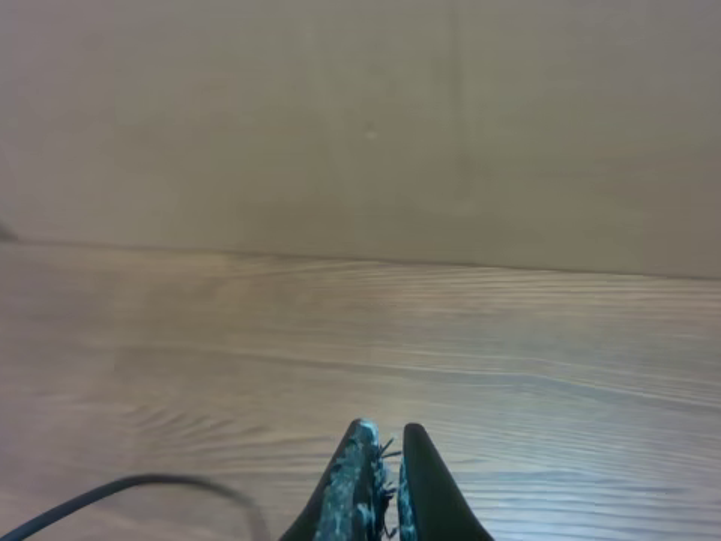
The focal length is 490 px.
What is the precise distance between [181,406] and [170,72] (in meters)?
0.400

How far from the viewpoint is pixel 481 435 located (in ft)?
1.726

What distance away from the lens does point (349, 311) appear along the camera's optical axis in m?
0.666

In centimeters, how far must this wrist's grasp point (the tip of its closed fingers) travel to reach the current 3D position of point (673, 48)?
42.9

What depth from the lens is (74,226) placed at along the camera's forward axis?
0.836 metres

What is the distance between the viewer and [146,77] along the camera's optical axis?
1.785ft

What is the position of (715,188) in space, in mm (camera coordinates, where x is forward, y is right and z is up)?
(467, 363, 84)

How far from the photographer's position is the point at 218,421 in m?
0.614

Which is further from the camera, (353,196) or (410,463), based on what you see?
(353,196)

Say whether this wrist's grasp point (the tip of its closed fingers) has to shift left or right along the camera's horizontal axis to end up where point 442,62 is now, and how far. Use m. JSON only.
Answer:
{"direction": "right", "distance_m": 0.068}

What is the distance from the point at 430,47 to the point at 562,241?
0.958ft

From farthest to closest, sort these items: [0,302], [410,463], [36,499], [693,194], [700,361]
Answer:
[0,302] > [36,499] > [700,361] > [693,194] > [410,463]

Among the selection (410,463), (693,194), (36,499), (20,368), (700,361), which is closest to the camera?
(410,463)

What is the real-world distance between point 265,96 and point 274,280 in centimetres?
28.8

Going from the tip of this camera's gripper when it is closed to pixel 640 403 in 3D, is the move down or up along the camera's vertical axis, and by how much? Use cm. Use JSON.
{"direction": "down", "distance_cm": 10.9}

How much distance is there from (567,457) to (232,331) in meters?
0.454

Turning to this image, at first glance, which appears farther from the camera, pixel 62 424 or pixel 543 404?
pixel 62 424

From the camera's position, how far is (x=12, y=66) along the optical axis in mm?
586

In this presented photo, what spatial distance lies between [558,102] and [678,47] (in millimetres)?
102

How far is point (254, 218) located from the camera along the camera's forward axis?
700 millimetres

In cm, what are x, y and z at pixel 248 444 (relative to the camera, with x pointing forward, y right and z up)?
(58.7, -13.1, -20.5)

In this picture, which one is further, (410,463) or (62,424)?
(62,424)

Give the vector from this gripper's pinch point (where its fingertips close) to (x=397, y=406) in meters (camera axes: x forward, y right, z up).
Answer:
(0.474, 0.037, -0.124)

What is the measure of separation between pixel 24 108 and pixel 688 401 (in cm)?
85.3

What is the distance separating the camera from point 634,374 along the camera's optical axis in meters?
0.522

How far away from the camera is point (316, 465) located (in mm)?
552

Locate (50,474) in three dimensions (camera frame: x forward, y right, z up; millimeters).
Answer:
(627, -381, -251)
